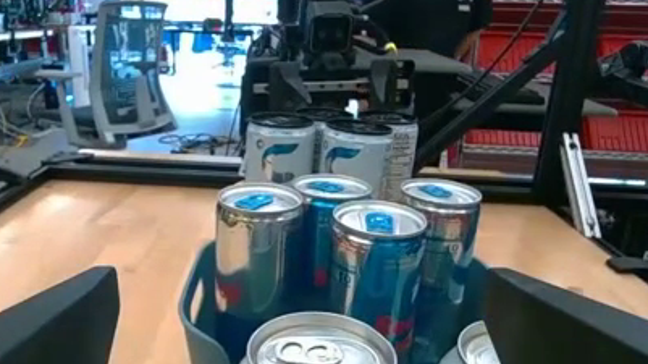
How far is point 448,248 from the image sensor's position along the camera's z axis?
0.350m

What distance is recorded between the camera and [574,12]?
2.596 ft

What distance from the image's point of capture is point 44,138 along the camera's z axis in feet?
11.213

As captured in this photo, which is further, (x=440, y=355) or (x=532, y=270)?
(x=532, y=270)

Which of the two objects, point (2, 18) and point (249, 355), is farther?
point (2, 18)

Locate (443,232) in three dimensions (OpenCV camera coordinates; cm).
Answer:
(7.5, 3.2, 34.4)

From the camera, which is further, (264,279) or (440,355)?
(440,355)

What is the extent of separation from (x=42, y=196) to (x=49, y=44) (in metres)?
3.881

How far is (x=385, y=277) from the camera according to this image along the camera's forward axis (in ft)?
0.939

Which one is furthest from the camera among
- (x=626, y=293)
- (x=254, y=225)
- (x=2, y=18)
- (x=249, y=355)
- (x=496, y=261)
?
(x=2, y=18)

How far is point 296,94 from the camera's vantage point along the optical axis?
526mm

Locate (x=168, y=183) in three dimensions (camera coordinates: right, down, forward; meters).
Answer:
(-0.230, 0.002, 0.753)

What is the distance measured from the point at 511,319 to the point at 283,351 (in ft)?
0.356

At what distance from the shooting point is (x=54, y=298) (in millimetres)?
81

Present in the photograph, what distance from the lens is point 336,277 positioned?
295mm

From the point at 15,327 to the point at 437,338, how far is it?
341 millimetres

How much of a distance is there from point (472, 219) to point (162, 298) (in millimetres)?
267

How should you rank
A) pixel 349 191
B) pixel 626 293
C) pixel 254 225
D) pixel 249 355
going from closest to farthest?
1. pixel 249 355
2. pixel 254 225
3. pixel 349 191
4. pixel 626 293

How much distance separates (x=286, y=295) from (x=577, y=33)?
66.3 cm

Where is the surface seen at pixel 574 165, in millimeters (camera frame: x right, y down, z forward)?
(336, -21, 749)

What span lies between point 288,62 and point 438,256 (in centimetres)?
29.6

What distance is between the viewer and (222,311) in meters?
0.322

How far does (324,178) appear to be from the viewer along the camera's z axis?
1.219 ft
